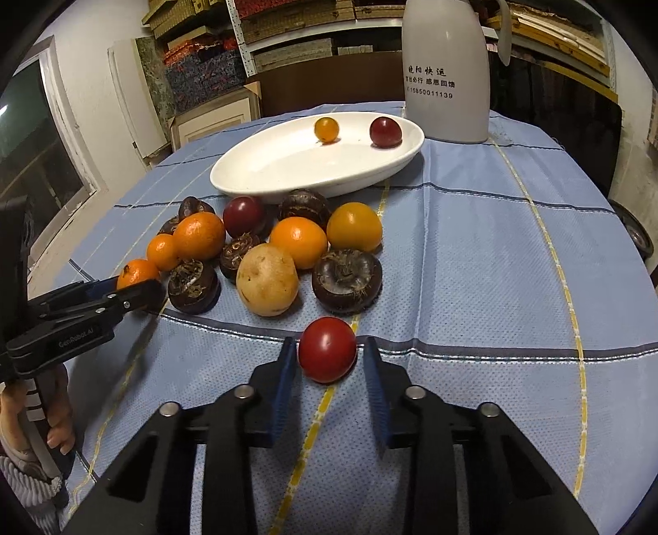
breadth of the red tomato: 0.028 m
